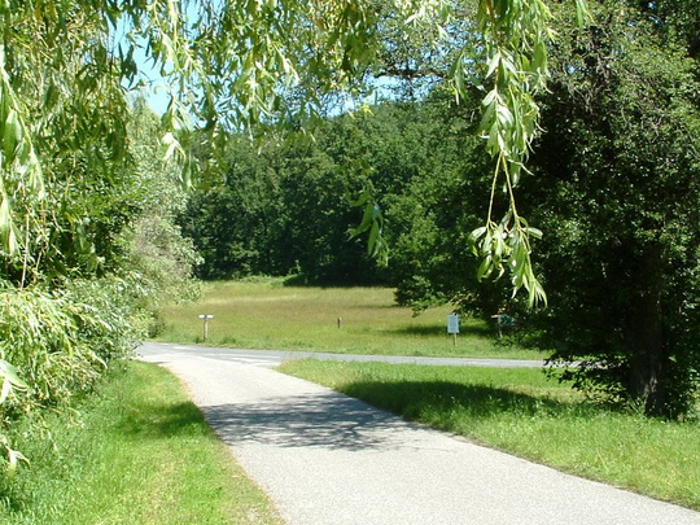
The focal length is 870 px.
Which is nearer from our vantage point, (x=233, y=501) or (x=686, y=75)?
(x=233, y=501)

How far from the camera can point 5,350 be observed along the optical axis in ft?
14.5

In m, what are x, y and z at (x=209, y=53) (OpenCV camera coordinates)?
(-0.87, -1.30, 5.34)

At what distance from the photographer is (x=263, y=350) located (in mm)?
36528

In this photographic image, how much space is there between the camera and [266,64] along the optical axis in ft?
16.4

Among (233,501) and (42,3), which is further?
(233,501)

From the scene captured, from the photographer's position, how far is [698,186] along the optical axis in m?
12.1

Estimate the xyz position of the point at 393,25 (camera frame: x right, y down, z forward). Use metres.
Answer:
(0.52, -2.84, 10.35)

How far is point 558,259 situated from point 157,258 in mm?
18325

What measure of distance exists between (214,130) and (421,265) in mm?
29055

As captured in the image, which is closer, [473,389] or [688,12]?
[688,12]

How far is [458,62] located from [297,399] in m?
12.9

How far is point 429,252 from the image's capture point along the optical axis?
64.6 feet

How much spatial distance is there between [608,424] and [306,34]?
730 centimetres

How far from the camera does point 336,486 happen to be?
28.4 feet

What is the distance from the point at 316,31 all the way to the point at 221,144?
1.30 metres

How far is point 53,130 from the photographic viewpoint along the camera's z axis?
5.14 metres

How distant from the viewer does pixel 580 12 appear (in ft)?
15.6

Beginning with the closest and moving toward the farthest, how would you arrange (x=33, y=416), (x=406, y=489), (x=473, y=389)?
(x=33, y=416), (x=406, y=489), (x=473, y=389)

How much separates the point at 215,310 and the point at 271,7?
196 ft

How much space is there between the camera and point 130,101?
19.1 ft

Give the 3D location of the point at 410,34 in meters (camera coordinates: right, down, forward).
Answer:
(0.43, -1.64, 6.24)

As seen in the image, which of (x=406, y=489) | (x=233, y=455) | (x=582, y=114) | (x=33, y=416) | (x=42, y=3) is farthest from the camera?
(x=582, y=114)
